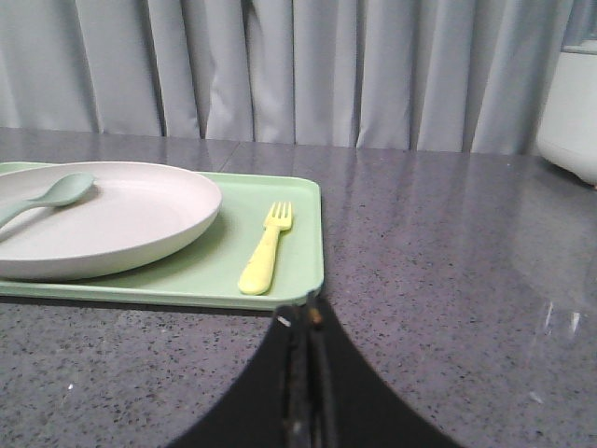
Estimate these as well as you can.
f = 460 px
depth from camera for the spot at (x=360, y=36)

~695 millimeters.

depth from camera for the spot at (x=57, y=245)

~377 millimeters.

depth from camera for the spot at (x=590, y=30)

~658 millimeters.

depth from camera for the spot at (x=127, y=56)

~723 millimeters.

depth from camera for the spot at (x=524, y=403)

~237 millimeters.

depth from camera for the spot at (x=379, y=352)

~270 millimeters.

